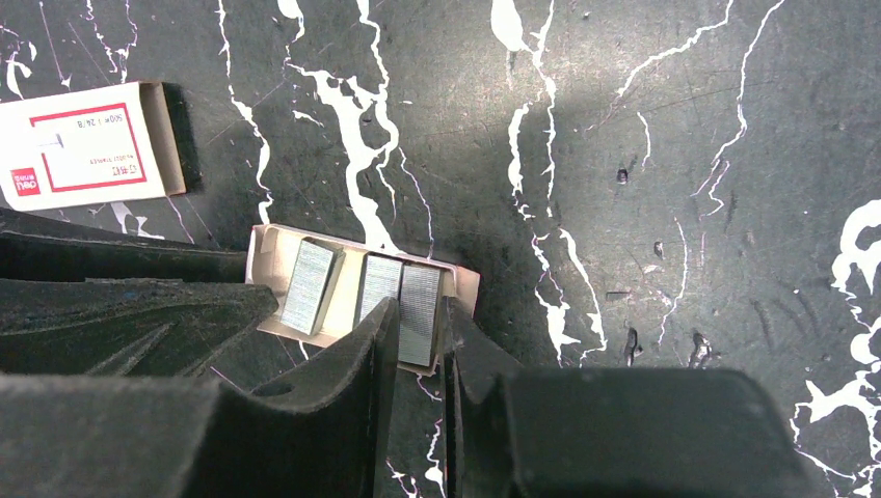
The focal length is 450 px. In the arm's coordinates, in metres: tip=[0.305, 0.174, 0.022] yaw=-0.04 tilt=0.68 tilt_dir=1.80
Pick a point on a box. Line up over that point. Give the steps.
Box: pixel (86, 140)
Going straight down, the gripper lands at: (419, 304)
Gap right in the image ~ -0.118 m
Gap up in the image ~ 0.054 m
Image right, in the arm's axes = (cos(yaw), sin(yaw)) = (cos(-0.04), sin(-0.04)) = (0.999, -0.040)
Image up, in the arm's axes = (-sin(yaw), cos(yaw)) = (0.040, 0.999)
Move = gap right * image right + gap up * image up = -0.118 * (0.999, -0.040) + 0.054 * (0.040, 0.999) = (-0.116, 0.059) m
New position = tip + move = (0.305, 0.174) + (-0.116, 0.059) = (0.189, 0.233) m
Length of the move = sqrt((-0.116)**2 + 0.059**2) = 0.130 m
Lined up before moving (within 0.02 m)? 0.130 >= 0.02, so no
